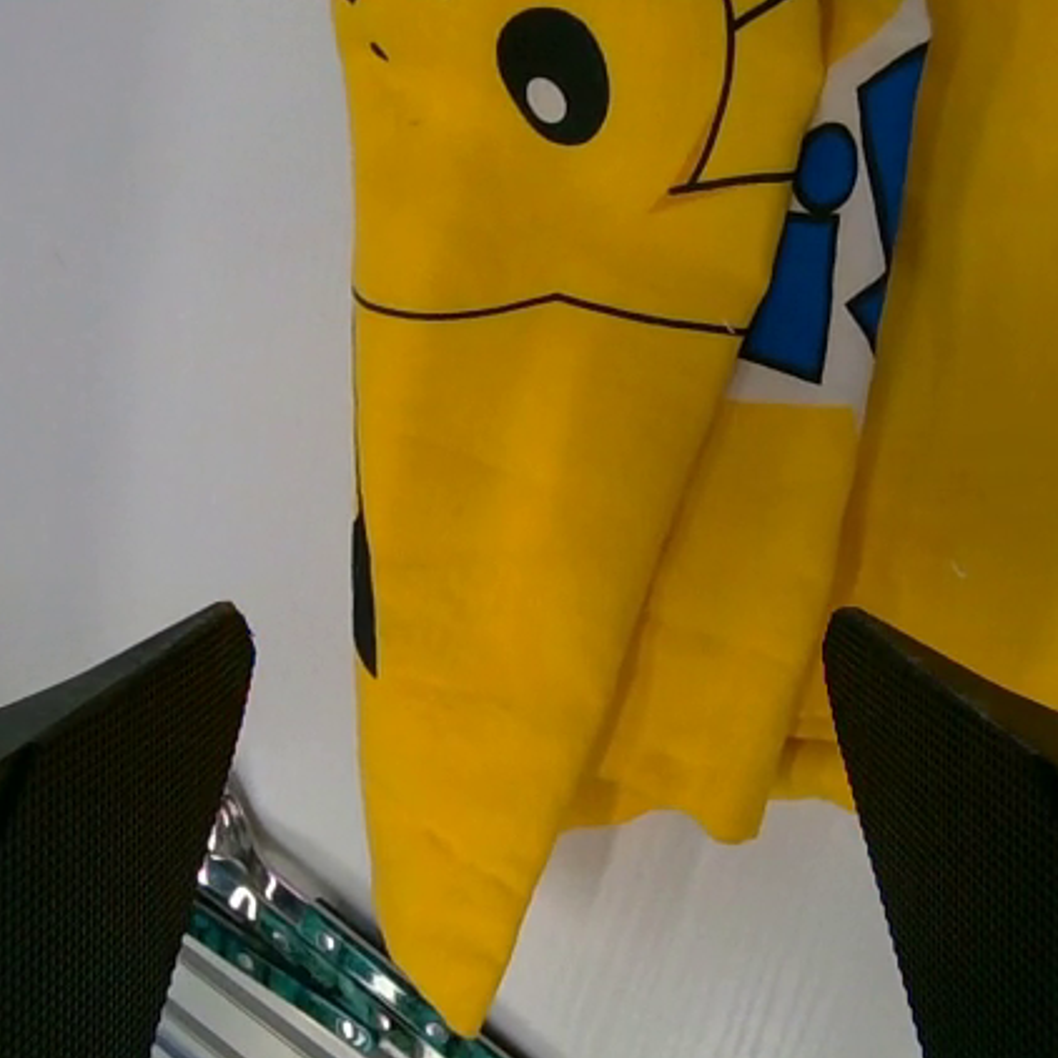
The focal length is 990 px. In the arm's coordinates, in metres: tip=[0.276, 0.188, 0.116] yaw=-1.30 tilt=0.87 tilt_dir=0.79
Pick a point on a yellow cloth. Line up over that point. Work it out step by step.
Yellow cloth: at (615, 530)
Spot straight below the gripper: (711, 542)
Offset right in the picture ≈ -0.020 m
Offset up in the picture ≈ 0.001 m
Picture right, in the arm's axes = (cos(yaw), sin(yaw)) = (cos(-1.30), sin(-1.30)) = (0.267, -0.964)
Picture up, in the arm's axes = (-sin(yaw), cos(yaw)) = (0.964, 0.267)
Move = offset right × picture right + offset up × picture up = -0.020 × (0.267, -0.964) + 0.001 × (0.964, 0.267) = (-0.004, 0.020) m
Target = tip + move = (0.276, 0.188) + (-0.004, 0.020) = (0.272, 0.208) m
Length of the move = √((-0.004)² + 0.020²) = 0.02040 m
Lined up to begin with (within 0.02 m)? 0.02040 ≥ 0.02, so no
